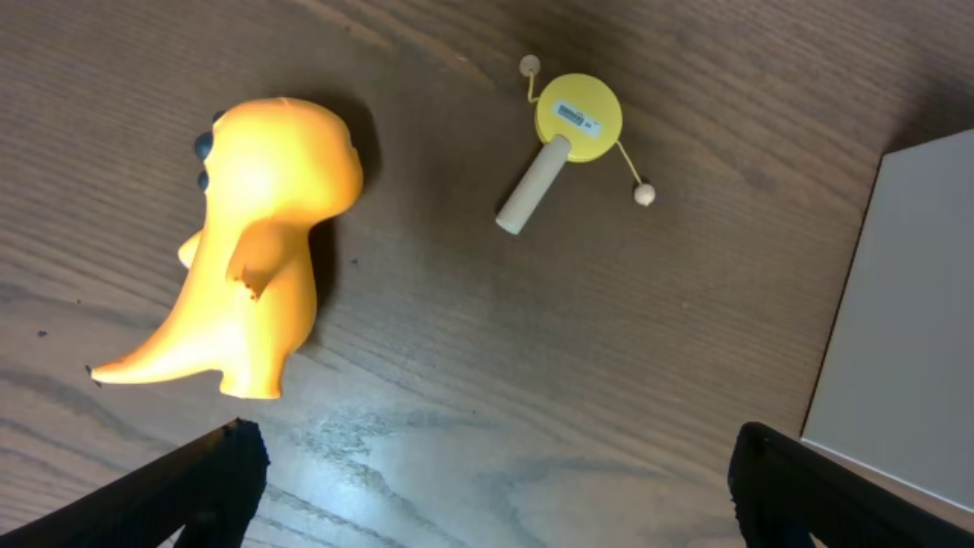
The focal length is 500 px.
Is there more horizontal room between the yellow dinosaur and the right edge of the photo than between it and the left edge? Answer: yes
Relative to the yellow dinosaur, is steering to the left a move away from or toward it? Answer: toward
